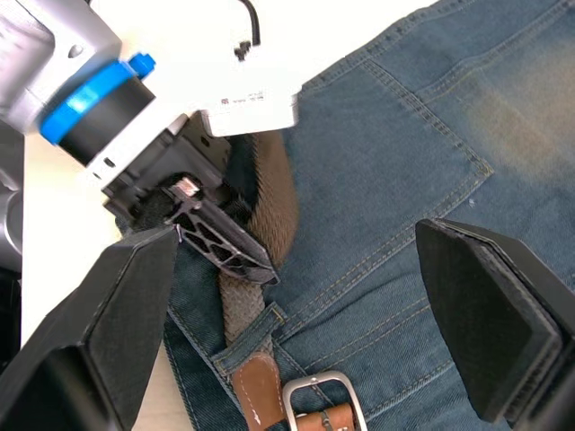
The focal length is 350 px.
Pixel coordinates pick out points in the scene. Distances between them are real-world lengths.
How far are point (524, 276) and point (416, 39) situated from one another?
1.090 feet

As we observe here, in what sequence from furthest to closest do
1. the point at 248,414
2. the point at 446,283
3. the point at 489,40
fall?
1. the point at 489,40
2. the point at 248,414
3. the point at 446,283

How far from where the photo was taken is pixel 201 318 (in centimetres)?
22.5

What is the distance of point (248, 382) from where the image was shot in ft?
0.666

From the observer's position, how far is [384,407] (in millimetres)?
208

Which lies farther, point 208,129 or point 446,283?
point 208,129

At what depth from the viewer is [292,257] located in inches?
9.59

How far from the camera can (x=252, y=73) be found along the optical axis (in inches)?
5.97

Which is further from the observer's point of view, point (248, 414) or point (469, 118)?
point (469, 118)

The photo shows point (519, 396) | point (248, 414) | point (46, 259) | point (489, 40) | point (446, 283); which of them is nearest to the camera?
point (519, 396)

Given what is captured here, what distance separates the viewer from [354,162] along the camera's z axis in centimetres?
27.8

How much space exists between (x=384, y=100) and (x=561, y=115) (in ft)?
0.520

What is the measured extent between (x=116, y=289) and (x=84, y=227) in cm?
23.8

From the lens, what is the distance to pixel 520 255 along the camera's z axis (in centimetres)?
7.0

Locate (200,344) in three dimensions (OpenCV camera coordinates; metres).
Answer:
(-0.056, 0.083, 0.220)

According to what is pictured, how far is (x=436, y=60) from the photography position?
32.6 centimetres

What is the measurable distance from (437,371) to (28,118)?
0.258m

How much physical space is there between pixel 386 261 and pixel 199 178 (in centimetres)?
14.3

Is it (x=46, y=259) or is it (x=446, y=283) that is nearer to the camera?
(x=446, y=283)

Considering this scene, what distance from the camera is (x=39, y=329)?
0.061 m

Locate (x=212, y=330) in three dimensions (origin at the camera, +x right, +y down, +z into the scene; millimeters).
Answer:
(-49, 75, 223)

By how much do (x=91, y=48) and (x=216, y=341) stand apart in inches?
6.80

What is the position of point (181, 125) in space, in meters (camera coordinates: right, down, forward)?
(-0.052, -0.042, 0.168)
